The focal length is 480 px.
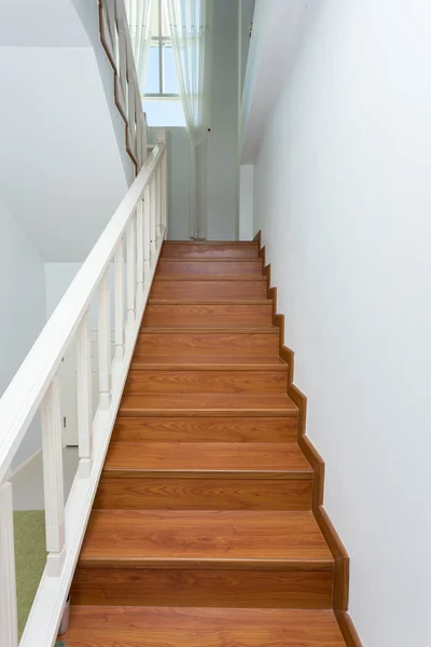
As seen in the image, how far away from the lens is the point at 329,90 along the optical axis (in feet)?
5.86

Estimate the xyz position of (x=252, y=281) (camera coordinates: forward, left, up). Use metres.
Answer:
(3.56, -0.28, 0.31)

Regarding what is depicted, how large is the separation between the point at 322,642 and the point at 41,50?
2.69 meters

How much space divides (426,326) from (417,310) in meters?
0.05

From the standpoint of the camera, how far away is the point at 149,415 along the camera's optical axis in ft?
7.56

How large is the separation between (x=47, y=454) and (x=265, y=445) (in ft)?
3.80

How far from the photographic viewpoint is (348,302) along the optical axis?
1538 mm

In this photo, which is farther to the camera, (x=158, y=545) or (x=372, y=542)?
(x=158, y=545)

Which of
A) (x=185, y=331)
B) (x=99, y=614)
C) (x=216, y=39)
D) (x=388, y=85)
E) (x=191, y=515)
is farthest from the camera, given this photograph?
(x=216, y=39)

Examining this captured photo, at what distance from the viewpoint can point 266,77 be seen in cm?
290

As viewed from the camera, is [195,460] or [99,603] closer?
[99,603]

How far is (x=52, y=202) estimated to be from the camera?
3371 mm

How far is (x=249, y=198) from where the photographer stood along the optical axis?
5.03 metres

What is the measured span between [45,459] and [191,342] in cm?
166

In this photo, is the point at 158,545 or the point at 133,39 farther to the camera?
the point at 133,39

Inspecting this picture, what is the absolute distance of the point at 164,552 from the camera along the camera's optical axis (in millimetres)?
1674

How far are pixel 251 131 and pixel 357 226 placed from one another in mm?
2840

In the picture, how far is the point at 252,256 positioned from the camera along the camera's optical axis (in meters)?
4.10

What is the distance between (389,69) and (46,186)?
2551mm

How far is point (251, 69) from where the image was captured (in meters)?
3.29

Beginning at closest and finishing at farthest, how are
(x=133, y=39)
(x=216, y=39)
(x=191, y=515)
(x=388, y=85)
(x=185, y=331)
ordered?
(x=388, y=85) < (x=191, y=515) < (x=185, y=331) < (x=133, y=39) < (x=216, y=39)

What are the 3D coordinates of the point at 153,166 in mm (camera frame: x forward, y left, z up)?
(3152, 406, 1028)

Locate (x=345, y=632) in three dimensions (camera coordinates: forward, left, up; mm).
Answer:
(1473, -398, -946)
